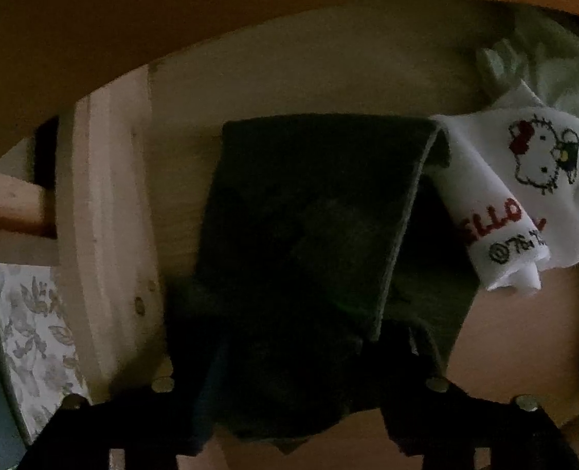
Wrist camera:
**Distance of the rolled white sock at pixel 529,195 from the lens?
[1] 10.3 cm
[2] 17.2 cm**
1

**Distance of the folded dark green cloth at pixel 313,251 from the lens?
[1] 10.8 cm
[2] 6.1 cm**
1

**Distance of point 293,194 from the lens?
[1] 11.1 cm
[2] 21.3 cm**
1

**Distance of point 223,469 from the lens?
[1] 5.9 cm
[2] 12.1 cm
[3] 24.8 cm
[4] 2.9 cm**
2

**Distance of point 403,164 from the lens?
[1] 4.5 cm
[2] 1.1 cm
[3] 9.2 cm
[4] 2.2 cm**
3

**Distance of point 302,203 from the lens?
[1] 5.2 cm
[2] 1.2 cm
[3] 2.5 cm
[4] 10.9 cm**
4

